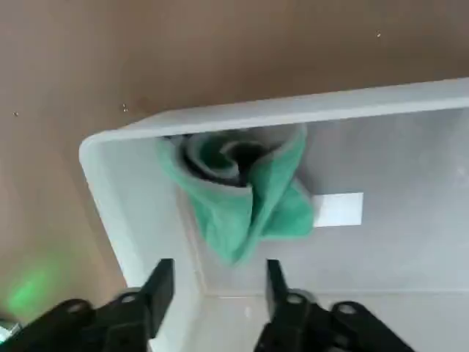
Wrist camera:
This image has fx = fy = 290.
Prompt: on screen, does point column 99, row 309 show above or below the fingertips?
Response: below

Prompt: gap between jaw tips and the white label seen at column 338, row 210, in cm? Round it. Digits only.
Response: 16

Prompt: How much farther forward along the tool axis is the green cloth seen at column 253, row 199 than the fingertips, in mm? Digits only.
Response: 81

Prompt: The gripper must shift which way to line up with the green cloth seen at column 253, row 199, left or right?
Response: right

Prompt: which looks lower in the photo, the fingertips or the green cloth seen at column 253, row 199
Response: the fingertips

